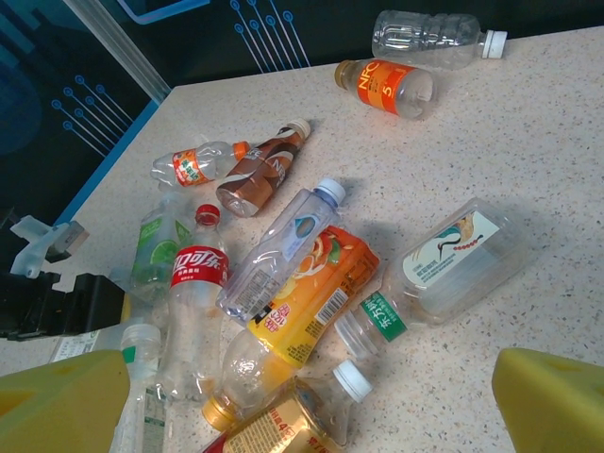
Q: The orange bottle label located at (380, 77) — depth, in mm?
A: around 444 mm
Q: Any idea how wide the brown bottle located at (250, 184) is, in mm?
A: around 55 mm
